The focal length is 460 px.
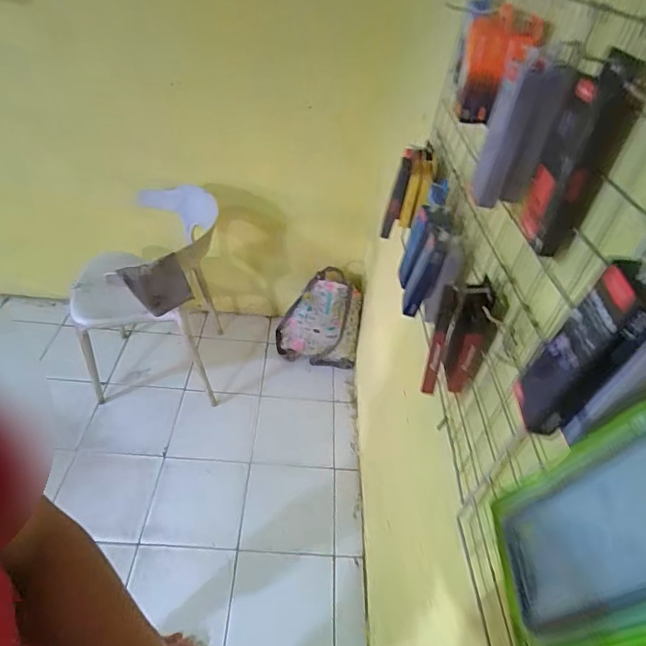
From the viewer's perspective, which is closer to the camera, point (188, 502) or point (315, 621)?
point (315, 621)

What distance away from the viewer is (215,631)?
1.260 m

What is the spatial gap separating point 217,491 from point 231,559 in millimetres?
224

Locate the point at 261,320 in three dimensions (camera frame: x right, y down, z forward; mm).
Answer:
(-275, -12, 2084)

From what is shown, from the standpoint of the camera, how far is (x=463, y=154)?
80.5 cm

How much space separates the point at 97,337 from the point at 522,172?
1.758 m

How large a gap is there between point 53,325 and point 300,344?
43.24 inches

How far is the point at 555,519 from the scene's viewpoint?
1.009ft

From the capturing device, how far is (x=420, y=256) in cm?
79.6

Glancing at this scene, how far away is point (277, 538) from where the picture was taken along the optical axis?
4.793 ft

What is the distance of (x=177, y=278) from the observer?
1.268 metres

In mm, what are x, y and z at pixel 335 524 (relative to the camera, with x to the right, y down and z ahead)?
(39, 655, 1502)

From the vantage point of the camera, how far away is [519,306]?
56.9 centimetres

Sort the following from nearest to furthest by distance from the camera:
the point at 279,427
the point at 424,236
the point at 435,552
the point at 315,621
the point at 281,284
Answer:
1. the point at 424,236
2. the point at 435,552
3. the point at 315,621
4. the point at 279,427
5. the point at 281,284

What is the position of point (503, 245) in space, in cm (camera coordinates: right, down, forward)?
(24.3, -10.5, 62.0)

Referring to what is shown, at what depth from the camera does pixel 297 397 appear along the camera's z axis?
73.52 inches

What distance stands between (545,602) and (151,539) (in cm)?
138.6

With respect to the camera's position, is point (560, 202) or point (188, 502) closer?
point (560, 202)

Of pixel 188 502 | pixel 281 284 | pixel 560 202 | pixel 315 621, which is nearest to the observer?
pixel 560 202

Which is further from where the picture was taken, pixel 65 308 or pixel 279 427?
pixel 65 308

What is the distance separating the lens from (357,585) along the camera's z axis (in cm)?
138.2

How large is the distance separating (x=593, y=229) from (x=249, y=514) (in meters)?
1.375

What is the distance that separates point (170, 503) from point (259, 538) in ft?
1.020
